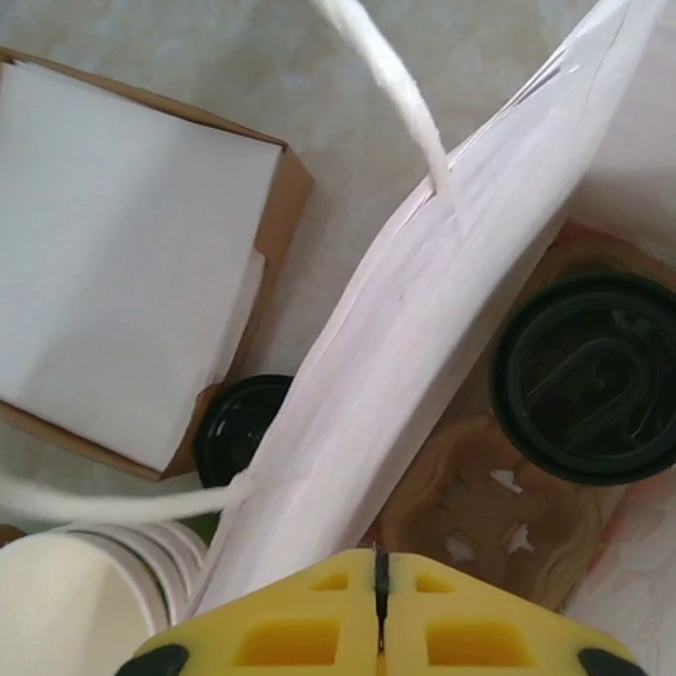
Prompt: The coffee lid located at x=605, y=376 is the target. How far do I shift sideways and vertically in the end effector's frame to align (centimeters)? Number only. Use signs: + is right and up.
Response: [8.9, -4.0]

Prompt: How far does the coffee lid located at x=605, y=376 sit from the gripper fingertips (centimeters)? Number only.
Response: 17.6

